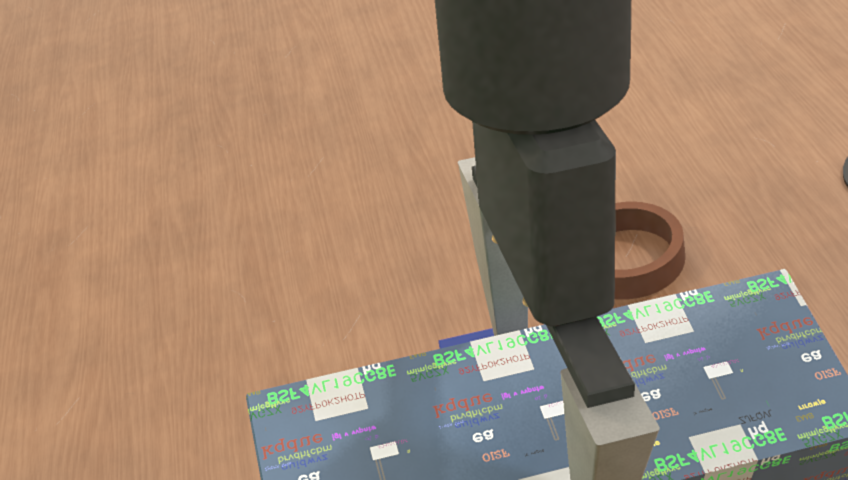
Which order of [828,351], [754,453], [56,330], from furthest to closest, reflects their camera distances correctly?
[56,330], [828,351], [754,453]

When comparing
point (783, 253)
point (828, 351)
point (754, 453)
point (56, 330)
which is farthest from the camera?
point (56, 330)

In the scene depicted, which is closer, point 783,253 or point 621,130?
point 783,253

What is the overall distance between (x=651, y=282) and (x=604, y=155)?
2.030ft

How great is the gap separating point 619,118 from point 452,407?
0.748 metres

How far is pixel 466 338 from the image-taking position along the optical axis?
0.831 m

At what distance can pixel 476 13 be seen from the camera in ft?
0.971

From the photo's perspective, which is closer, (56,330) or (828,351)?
(828,351)

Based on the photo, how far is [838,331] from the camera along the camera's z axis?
85.1 centimetres

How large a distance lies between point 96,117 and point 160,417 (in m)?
0.508

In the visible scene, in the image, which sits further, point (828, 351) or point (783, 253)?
point (783, 253)

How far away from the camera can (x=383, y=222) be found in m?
1.062

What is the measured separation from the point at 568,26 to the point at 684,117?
825 mm

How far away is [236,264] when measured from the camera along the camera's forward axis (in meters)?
1.059

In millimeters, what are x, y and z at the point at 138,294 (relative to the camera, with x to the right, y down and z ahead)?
(-260, 50, 1055)

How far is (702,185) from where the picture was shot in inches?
39.71

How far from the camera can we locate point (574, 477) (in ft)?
1.181

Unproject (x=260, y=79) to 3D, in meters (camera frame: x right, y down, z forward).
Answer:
(-0.185, -0.181, 1.308)

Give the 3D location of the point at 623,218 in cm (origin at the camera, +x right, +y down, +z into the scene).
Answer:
(16.8, -1.8, 97.6)

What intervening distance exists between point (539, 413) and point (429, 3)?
1020mm

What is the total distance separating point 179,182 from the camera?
1182 mm

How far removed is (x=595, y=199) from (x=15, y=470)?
0.731 meters

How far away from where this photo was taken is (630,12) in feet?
1.020
